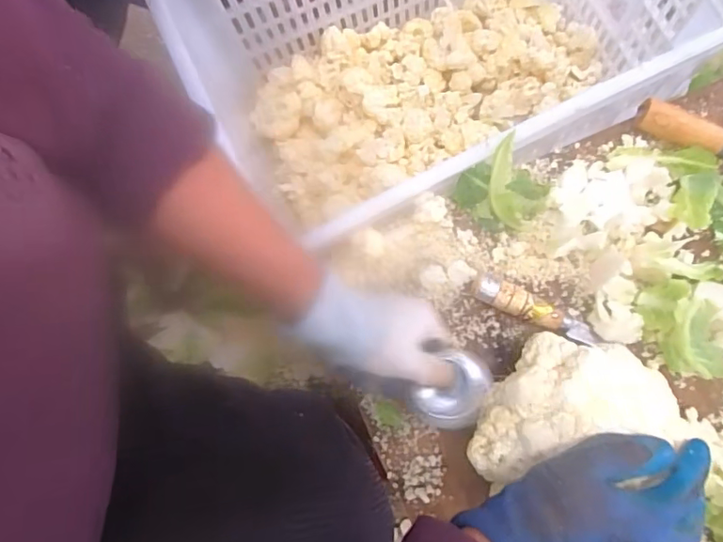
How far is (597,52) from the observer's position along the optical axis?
72.5 centimetres

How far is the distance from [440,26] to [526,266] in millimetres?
463

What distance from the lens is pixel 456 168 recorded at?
481 millimetres

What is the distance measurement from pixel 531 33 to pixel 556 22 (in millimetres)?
39

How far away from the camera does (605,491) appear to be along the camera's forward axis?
1.088ft

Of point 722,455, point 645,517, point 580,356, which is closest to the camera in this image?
point 645,517

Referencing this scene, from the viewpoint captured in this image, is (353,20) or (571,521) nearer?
(571,521)

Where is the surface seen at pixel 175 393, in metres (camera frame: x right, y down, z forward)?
(-0.119, 0.079, 0.366)

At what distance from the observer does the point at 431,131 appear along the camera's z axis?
743 millimetres

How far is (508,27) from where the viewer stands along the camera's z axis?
0.778m

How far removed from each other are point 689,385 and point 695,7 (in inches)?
16.29

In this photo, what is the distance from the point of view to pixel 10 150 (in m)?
0.226

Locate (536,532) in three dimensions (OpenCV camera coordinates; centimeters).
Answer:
(11.0, 16.4, 32.9)

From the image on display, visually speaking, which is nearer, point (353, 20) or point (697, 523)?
point (697, 523)

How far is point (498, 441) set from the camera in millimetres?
404

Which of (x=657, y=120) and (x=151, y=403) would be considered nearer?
(x=151, y=403)

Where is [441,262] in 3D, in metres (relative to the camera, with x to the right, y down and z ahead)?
(0.076, -0.008, 0.499)

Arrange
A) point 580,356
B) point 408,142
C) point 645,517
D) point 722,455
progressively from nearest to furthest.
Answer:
point 645,517 < point 580,356 < point 722,455 < point 408,142

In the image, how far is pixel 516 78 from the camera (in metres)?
0.757

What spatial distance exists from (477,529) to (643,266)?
28.1 cm

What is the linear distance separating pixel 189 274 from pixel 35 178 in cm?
56.0

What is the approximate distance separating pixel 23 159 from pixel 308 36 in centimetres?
59.9

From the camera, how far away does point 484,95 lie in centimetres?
77.0
